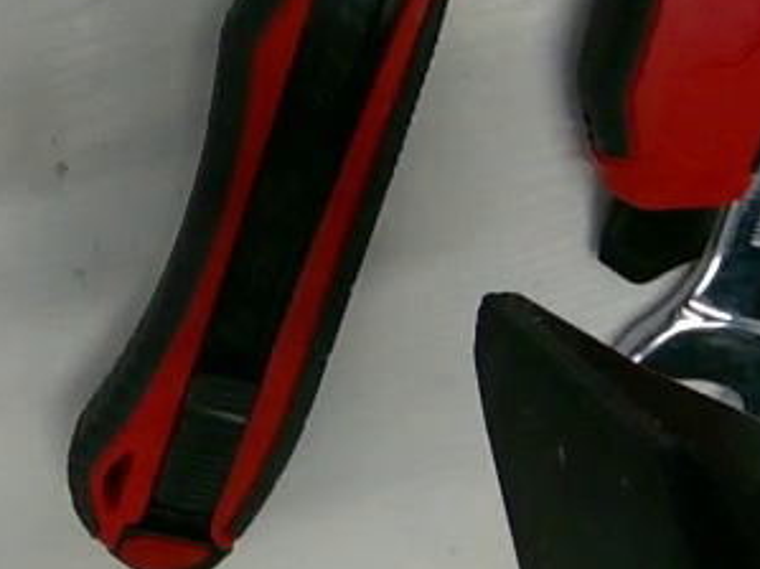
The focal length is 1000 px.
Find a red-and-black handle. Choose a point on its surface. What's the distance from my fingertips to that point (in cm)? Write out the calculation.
Where the fingertips would meet: at (198, 313), depth ~ 14.9 cm
Red-and-black handle: at (189, 433), depth ~ 18.6 cm
Ahead = object depth - fingertip depth = 18.6 - 14.9 = 3.7 cm
Right of the fingertips ~ -0.3 cm
Down from the fingertips ~ 2.6 cm
Straight-line distance = sqrt(ahead**2 + right**2 + down**2) = sqrt(3.7**2 + (-0.3)**2 + 2.6**2) = 4.5 cm
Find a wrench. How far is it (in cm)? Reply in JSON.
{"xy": [720, 336], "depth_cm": 19.3}
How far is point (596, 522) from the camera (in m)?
0.10
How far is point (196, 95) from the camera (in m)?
0.17
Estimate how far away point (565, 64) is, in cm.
17.3
